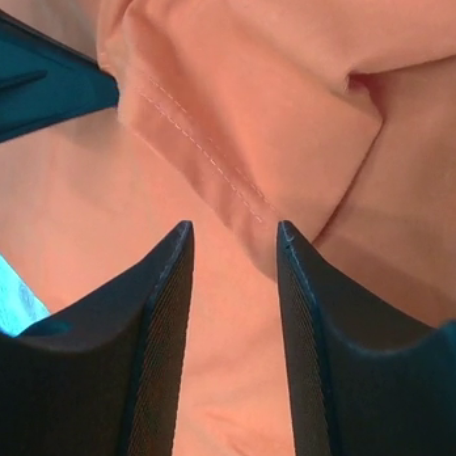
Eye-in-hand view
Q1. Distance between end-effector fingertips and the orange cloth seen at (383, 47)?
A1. I'd put it at 6.6 centimetres.

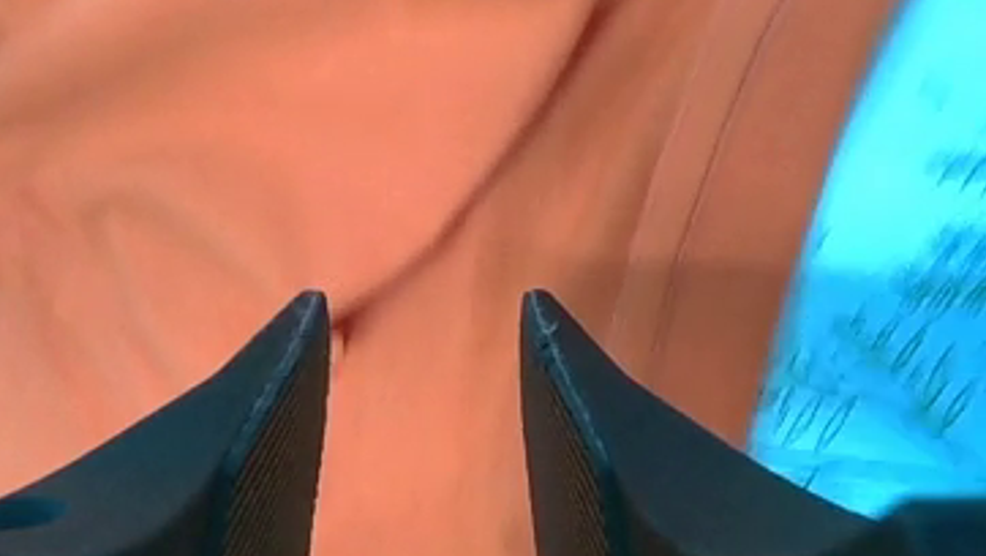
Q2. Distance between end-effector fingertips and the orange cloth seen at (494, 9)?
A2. I'd put it at 6.9 centimetres.

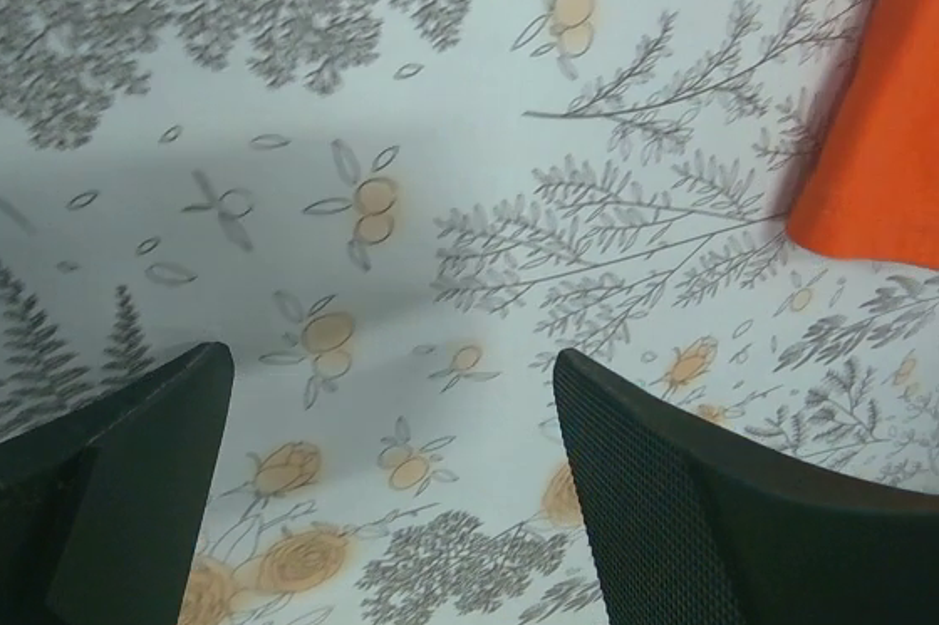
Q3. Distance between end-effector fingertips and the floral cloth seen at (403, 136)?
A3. I'd put it at 5.0 centimetres.

